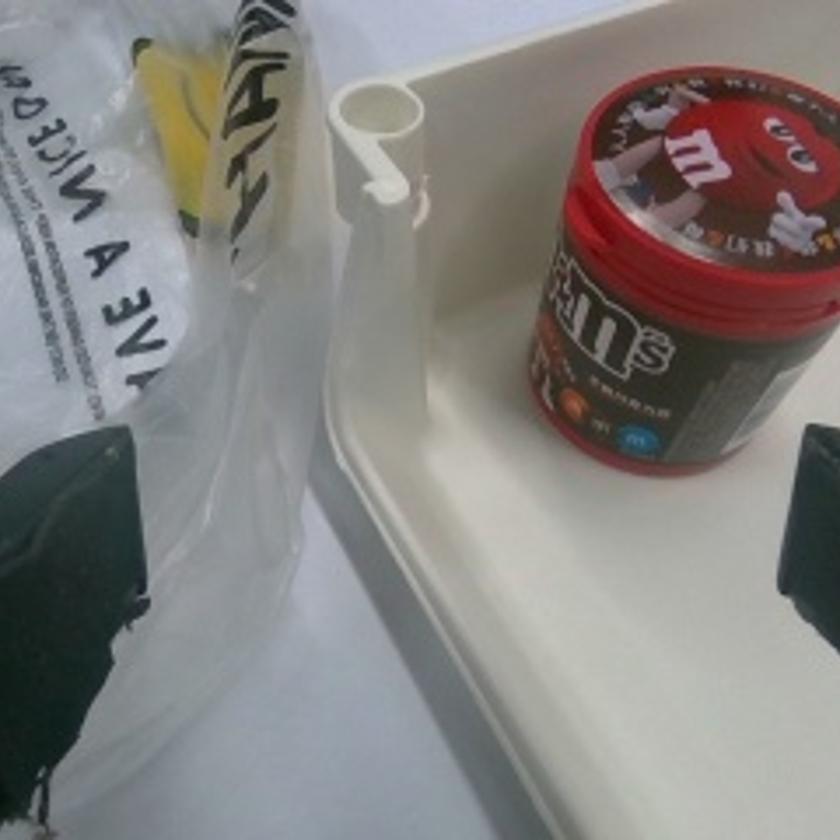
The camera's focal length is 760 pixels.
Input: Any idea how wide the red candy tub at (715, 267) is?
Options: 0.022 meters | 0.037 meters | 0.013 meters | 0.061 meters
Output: 0.061 meters
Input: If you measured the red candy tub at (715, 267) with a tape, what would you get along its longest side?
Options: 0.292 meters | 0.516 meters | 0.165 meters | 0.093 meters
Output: 0.093 meters
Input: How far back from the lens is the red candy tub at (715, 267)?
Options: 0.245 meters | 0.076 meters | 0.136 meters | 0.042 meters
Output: 0.136 meters
